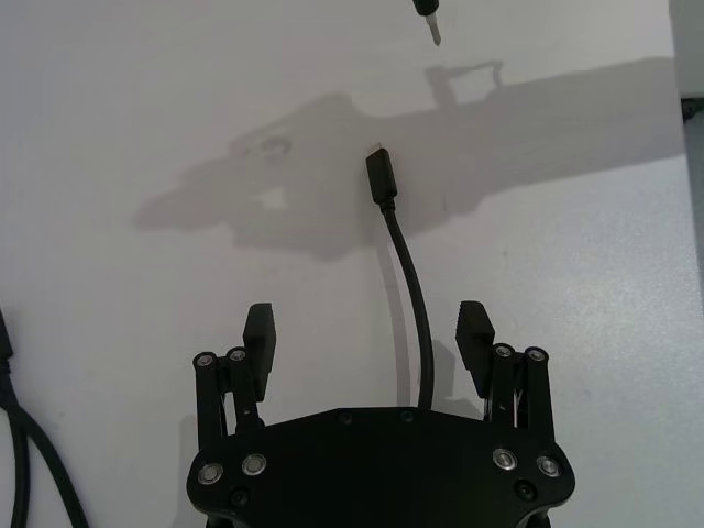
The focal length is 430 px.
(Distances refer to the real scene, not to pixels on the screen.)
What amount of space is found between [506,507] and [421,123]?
21.4 centimetres

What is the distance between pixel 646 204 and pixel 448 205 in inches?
3.96

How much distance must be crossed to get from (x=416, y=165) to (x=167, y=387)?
0.181 metres

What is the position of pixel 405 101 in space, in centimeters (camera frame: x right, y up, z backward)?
(3.4, 10.2, -26.7)

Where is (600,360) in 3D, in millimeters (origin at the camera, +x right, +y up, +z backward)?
(114, -43, -197)

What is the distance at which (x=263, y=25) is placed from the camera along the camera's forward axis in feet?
1.002

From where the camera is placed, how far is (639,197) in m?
0.223

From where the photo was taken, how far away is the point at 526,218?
227mm

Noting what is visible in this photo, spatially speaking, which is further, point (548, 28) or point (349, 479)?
point (548, 28)

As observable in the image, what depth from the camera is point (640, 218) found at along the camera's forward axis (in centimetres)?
21.9

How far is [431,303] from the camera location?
0.712ft

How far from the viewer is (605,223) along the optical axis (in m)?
0.220

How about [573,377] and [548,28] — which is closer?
[573,377]

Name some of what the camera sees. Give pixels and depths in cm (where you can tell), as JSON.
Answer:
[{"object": "table", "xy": [111, 110], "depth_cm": 29.6}, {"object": "data cable", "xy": [409, 270]}]

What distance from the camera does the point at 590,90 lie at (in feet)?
0.834

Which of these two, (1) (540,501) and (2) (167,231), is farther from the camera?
(2) (167,231)

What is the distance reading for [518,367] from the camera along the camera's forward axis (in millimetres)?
147

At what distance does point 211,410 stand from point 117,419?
0.391ft
